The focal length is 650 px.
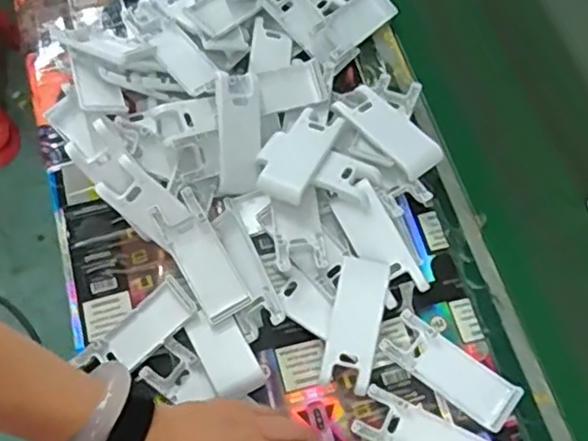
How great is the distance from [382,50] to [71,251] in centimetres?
34.6

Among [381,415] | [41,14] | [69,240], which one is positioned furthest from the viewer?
[41,14]

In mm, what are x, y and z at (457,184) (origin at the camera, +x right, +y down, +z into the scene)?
(145, -32, 581)

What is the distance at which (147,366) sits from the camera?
1.639ft

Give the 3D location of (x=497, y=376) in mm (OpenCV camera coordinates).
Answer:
(156, 119, 498)

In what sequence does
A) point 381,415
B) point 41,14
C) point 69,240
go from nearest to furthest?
point 381,415 → point 69,240 → point 41,14

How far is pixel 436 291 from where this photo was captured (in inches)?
20.82

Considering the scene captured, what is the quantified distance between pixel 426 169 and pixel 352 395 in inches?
7.71

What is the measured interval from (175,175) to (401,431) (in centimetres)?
27.1

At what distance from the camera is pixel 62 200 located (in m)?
0.571

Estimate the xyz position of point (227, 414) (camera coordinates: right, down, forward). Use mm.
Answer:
(-44, 129, 428)

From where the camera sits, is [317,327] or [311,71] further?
[311,71]

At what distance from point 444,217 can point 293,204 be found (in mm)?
136

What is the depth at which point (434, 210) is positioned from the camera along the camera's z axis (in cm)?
56.1

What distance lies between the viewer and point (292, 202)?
51.8 cm

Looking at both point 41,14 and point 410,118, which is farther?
point 41,14

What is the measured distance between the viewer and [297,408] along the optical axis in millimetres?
501

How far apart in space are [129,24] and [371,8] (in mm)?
230

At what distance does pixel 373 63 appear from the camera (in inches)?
24.83

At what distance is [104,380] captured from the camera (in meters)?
0.393

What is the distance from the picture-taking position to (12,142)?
4.481ft

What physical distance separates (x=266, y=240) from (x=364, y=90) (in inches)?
6.42

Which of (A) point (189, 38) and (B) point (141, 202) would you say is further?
(A) point (189, 38)
